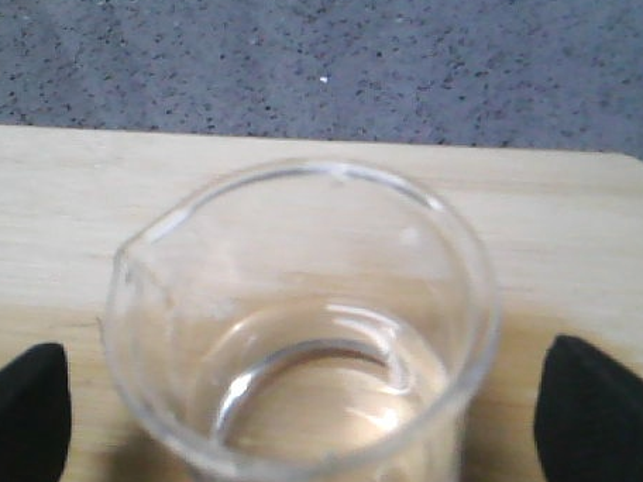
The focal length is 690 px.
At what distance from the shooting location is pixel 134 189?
7.43 inches

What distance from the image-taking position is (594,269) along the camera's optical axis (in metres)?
0.159

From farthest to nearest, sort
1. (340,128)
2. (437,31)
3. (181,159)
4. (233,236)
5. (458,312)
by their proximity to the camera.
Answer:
(437,31)
(340,128)
(181,159)
(458,312)
(233,236)

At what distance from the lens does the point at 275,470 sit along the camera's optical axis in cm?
8.4

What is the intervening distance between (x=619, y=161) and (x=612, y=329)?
53 mm

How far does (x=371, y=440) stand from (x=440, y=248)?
0.039m

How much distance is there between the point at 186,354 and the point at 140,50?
0.576ft

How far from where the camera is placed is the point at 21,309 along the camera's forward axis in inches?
6.46

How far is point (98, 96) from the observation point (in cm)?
24.8

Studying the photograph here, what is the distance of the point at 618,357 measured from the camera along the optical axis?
0.144 meters

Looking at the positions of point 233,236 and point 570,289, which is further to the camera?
point 570,289

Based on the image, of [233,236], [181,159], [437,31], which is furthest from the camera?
[437,31]

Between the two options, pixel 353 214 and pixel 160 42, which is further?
pixel 160 42

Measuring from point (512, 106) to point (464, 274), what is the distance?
0.107 m

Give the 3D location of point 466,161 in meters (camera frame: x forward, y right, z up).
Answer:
(0.186, 0.039, 0.022)

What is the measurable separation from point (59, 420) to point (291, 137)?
135 millimetres

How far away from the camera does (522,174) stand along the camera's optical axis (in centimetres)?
18.1

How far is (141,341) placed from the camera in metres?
0.101

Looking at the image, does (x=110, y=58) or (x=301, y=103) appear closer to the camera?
(x=301, y=103)

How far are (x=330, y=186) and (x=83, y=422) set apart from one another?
0.246ft

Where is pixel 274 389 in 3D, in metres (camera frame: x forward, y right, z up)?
(0.145, -0.010, -0.031)

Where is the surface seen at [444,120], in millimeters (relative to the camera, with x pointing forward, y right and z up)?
(225, 40, 40)

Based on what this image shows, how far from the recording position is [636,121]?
0.217 metres
